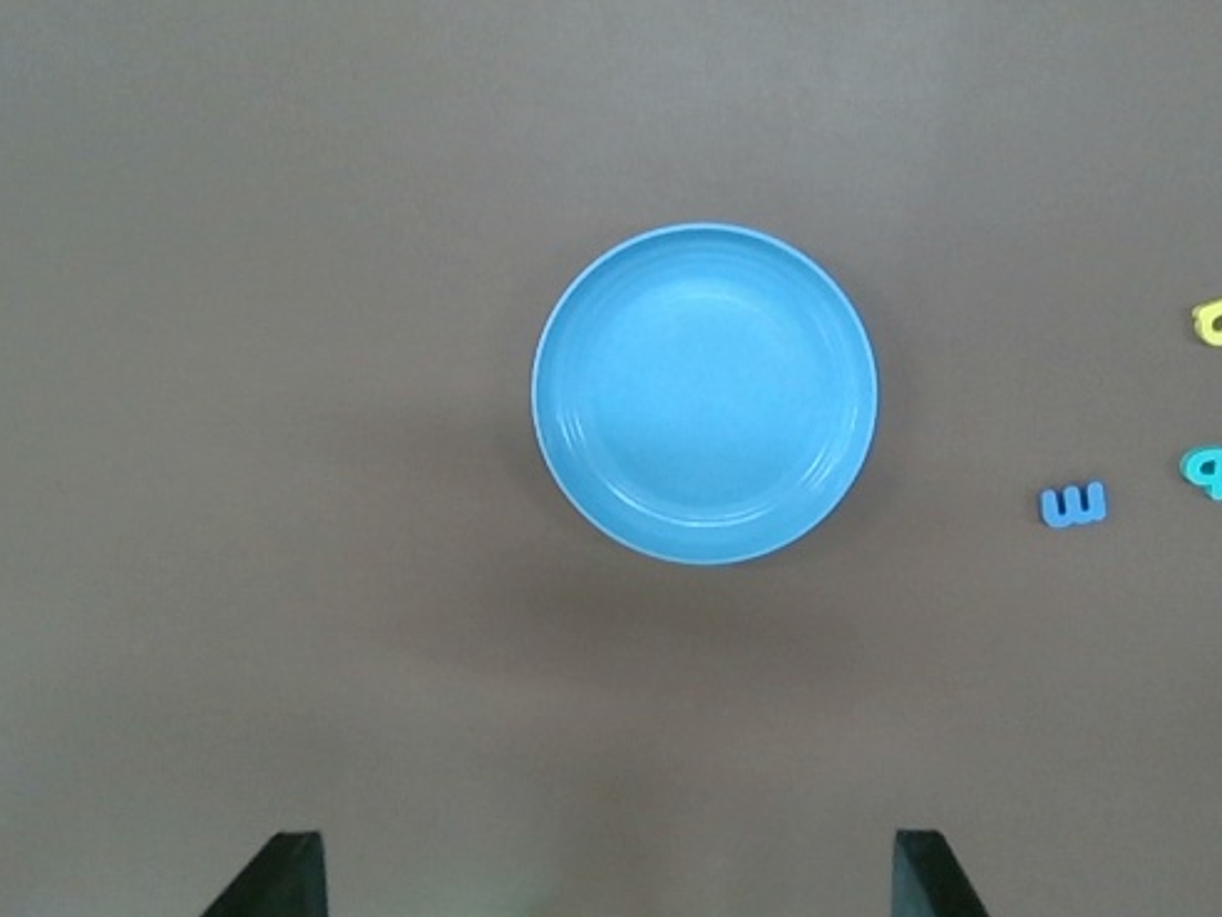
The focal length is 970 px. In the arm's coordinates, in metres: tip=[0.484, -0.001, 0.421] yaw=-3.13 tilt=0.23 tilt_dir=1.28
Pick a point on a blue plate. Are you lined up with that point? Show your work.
Blue plate: pixel (706, 364)
Spot straight below the gripper: (704, 374)
Gap right in the image: about 0.002 m
Gap up in the image: about 0.006 m
Image right, in the arm's axes = (cos(yaw), sin(yaw)) = (cos(-3.13), sin(-3.13)) = (-1.000, -0.012)
Image up, in the arm's axes = (-sin(yaw), cos(yaw)) = (0.012, -1.000)
Move = gap right * image right + gap up * image up = 0.002 * (-1.000, -0.012) + 0.006 * (0.012, -1.000) = (-0.002, -0.006) m
Target = tip + move = (0.484, -0.001) + (-0.002, -0.006) = (0.482, -0.007) m
Distance to move = sqrt((-0.002)^2 + (-0.006)^2) = 0.006 m
Lined up (within 0.02 m)? 0.006 < 0.02, so yes
